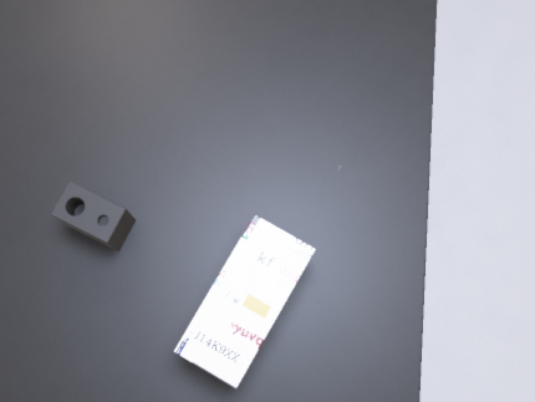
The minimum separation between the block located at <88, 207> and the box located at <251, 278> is 0.112 m.
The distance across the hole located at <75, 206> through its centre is 0.019 m.
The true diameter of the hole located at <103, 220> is 0.012 m.
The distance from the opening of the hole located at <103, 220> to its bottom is 0.008 m.
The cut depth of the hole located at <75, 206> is 0.031 m.
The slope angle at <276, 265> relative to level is 0 degrees.
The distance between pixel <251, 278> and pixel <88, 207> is 0.177 m.
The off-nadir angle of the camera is 14 degrees.
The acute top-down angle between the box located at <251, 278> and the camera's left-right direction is 60 degrees.
